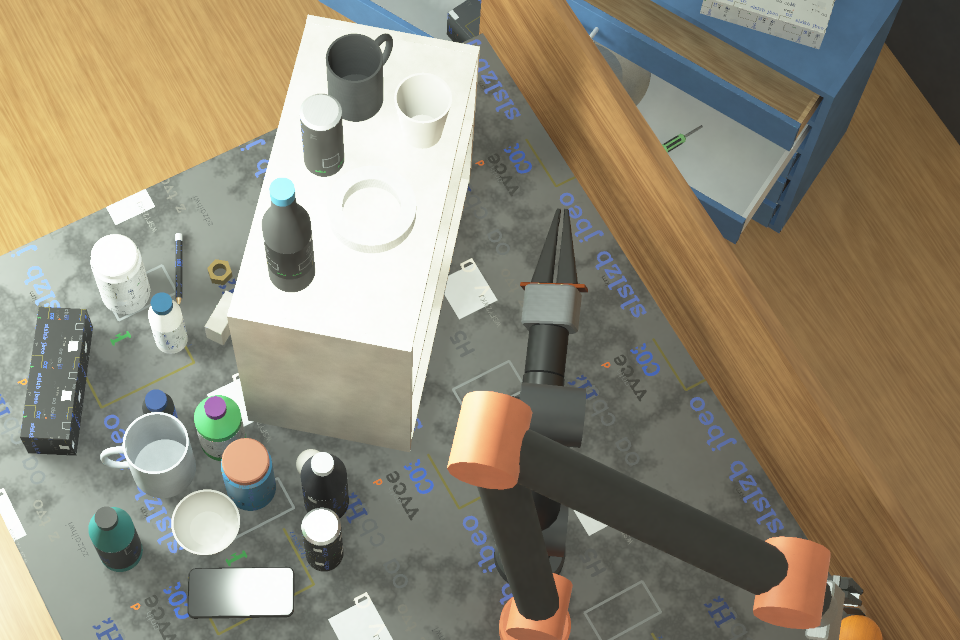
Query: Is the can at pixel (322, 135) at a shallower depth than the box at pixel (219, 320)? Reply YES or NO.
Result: YES
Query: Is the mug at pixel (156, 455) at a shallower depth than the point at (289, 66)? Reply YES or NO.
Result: YES
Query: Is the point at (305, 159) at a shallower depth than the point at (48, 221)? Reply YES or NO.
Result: YES
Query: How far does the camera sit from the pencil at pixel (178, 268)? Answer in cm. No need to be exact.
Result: 292 cm.
